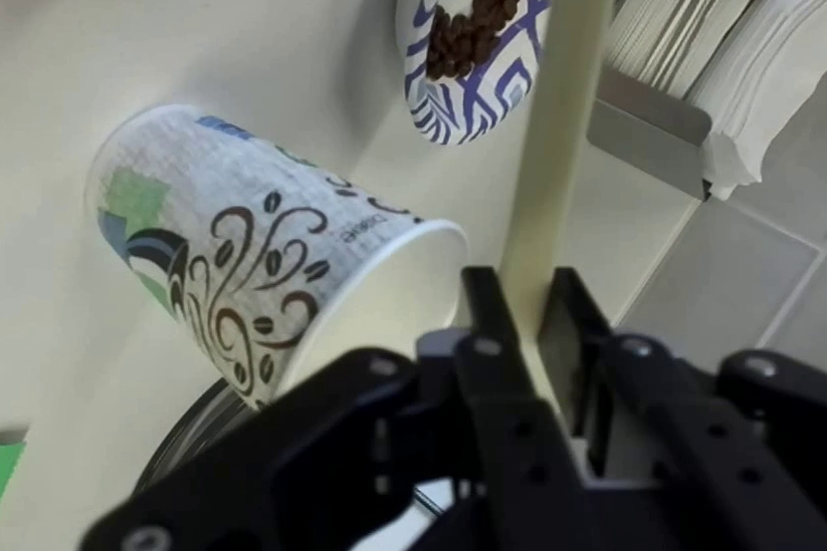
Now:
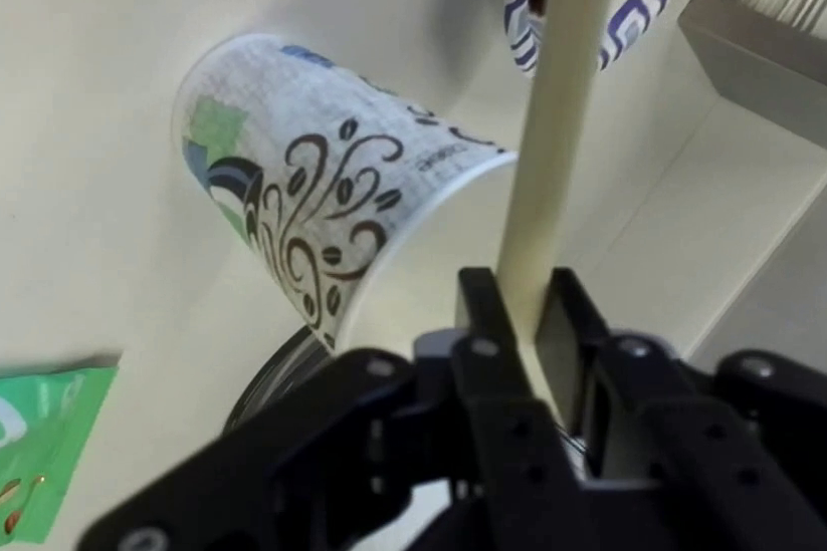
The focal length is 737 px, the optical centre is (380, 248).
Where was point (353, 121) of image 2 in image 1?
[276, 194]
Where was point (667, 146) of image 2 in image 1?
hidden
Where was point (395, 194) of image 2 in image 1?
[323, 265]
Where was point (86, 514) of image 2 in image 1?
out of view
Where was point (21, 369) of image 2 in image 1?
out of view
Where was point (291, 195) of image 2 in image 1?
[219, 266]
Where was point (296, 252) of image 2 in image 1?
[226, 322]
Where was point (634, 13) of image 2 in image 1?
[517, 77]
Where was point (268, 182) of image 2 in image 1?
[194, 253]
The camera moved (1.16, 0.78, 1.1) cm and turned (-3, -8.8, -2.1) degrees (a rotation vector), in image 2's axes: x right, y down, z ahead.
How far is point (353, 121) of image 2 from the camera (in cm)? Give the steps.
Match in image 1: (276, 194)
Lens distortion: small
With the camera's turn undone = (276, 194) rotated by (3, 8.8, 2.1) degrees = (392, 154)
Parallax in x = 392 - 353 = 39 px
Pixels from centre = 392 - 380 = 12 px
Depth = (focal length · move right - pixels from centre · move ahead) / parallax = (737 · 1.16 - 12 · 1.1) / 39 = (854.92 - 13.2) / 39 = 841.72 / 39 = 21.6 cm
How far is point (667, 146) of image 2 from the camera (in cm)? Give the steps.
Match in image 1: hidden, so can't triangulate
Estimated depth ≈ 59.3 cm
